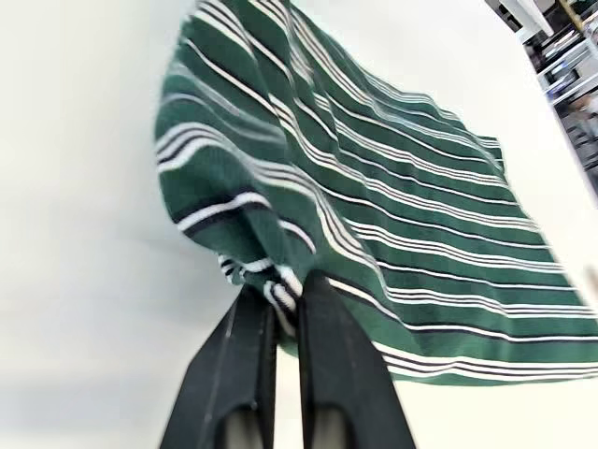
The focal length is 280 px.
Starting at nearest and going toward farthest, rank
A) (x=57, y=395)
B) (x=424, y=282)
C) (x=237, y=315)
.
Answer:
(x=237, y=315) → (x=57, y=395) → (x=424, y=282)

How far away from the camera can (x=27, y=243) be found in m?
0.106

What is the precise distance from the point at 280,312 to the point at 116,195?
0.098m

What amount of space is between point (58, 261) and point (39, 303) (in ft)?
0.054

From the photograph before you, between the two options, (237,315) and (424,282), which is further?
(424,282)

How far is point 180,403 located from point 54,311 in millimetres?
83

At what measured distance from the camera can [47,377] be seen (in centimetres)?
9.8

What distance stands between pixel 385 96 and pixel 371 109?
3.0cm

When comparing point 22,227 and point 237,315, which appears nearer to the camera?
point 237,315

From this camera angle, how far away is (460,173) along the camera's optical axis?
0.245 meters

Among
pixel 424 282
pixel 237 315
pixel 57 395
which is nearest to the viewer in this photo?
pixel 237 315

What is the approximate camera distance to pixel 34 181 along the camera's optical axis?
11.2 centimetres

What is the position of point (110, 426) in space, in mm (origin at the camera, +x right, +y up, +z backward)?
(-67, -65, -101)

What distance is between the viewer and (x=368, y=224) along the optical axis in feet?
0.569

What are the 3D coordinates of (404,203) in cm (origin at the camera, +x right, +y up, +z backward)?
(7.6, 2.9, -20.1)

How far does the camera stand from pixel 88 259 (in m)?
0.113

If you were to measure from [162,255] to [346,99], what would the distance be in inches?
6.68

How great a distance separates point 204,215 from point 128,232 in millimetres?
61

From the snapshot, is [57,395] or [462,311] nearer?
[57,395]

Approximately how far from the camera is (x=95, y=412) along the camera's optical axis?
10.1cm

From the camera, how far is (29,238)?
0.106 metres

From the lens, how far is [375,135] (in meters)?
0.214

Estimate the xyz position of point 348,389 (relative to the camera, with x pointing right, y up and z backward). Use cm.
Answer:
(1.0, -2.9, -5.6)
